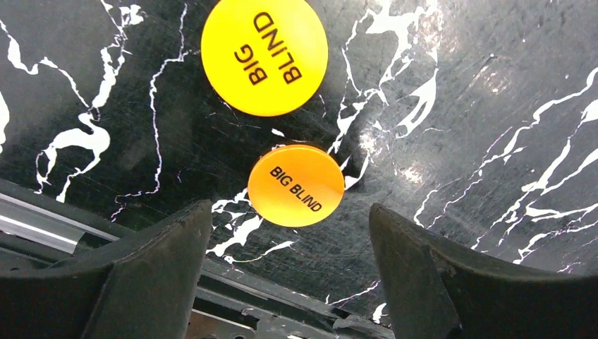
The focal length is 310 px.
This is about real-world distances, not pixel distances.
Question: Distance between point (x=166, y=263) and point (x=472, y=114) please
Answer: 5.6 inches.

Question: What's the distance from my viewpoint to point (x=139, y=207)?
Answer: 6.2 inches.

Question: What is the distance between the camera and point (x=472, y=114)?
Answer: 5.5 inches.

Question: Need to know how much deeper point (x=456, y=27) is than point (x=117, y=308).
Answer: 1.9 inches.

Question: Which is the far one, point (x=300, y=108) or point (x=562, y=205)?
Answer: Point (x=562, y=205).

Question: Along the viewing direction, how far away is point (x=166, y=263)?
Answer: 3.9 inches.

